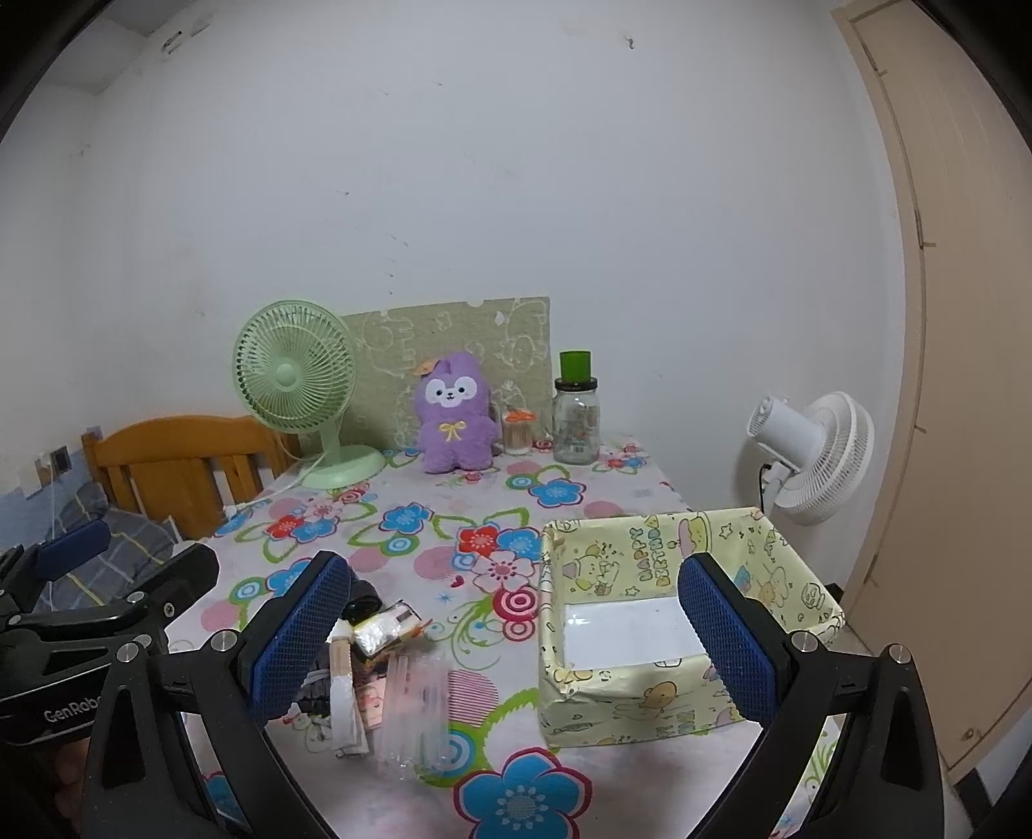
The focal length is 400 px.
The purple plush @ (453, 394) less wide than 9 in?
yes

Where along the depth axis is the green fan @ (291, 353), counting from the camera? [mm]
522 mm.

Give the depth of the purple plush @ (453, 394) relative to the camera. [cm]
It's roughly 68.4 cm from the lens.

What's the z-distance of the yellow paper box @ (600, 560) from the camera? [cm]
About 31.9 cm.

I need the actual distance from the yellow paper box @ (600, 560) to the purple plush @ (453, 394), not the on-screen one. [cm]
approx 44.4 cm

